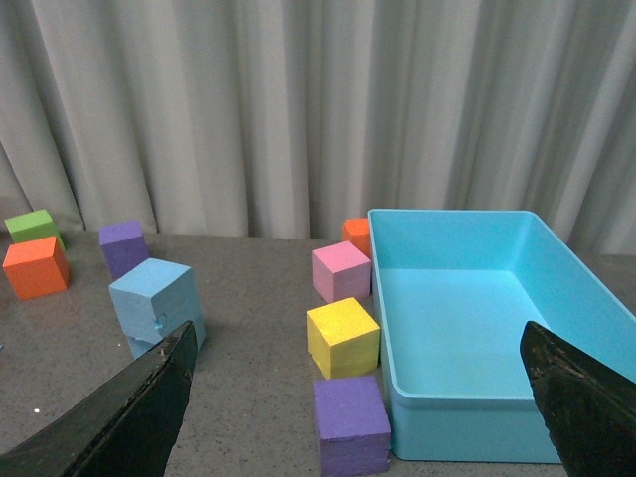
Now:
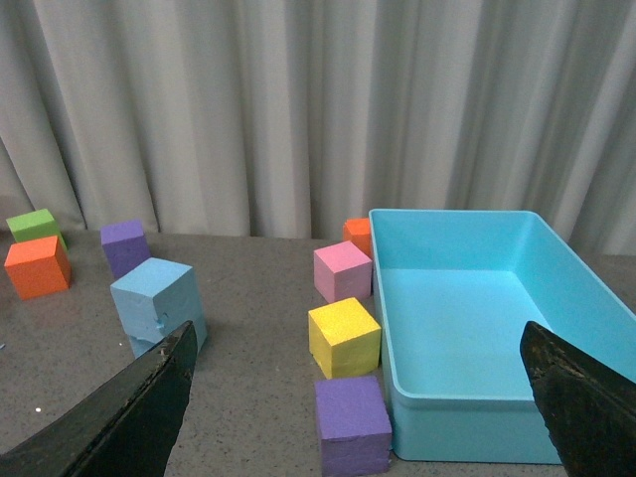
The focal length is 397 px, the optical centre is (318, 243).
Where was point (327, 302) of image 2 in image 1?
[326, 302]
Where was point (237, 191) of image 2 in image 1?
[235, 191]
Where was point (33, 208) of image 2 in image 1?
[31, 209]
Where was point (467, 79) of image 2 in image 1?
[465, 80]
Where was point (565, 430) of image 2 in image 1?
on the gripper
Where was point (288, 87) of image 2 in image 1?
[287, 88]
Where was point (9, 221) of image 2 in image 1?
[7, 221]
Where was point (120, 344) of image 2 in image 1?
[119, 345]
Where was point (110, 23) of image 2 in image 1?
[109, 24]
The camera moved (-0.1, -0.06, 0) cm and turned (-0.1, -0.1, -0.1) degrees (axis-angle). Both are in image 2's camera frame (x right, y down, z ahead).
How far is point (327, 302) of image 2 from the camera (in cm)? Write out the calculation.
Match in image 1: (326, 302)
Lens distortion: small
Without the rotation = (326, 302) rotated by (0.1, 0.1, 0.1) degrees = (327, 301)
Disparity in y = 301 - 302 = -1 px, too small to triangulate
Depth by eye ~ 55.4 cm
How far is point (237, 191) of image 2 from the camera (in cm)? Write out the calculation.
Match in image 1: (235, 191)
Lens distortion: small
Without the rotation = (235, 191) rotated by (0.1, 0.1, 0.1) degrees = (236, 190)
Disparity in x = 236 - 237 = -1 px, too small to triangulate
Depth by eye ~ 68.8 cm
